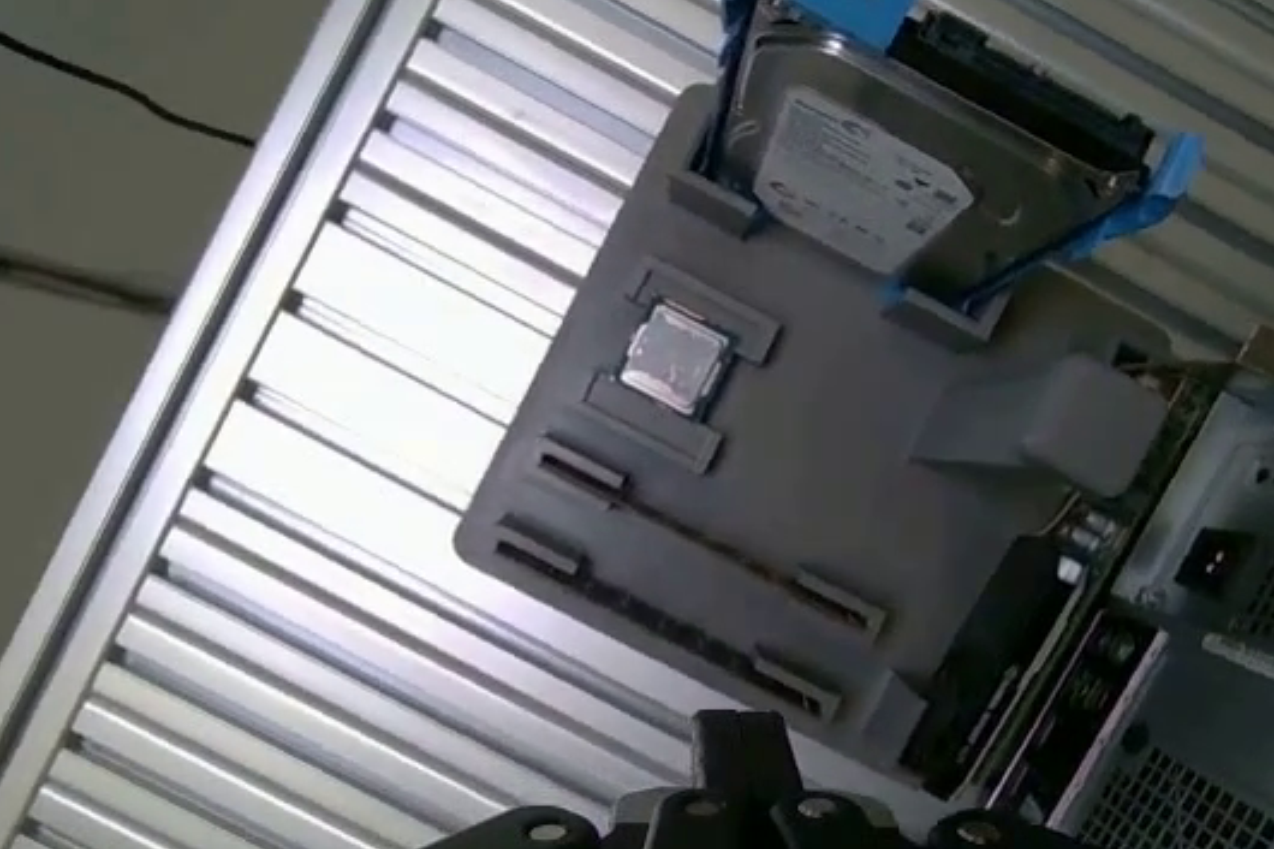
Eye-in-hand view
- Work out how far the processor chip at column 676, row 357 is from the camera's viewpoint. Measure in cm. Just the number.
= 35.2
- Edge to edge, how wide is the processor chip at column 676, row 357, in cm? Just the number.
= 3.6
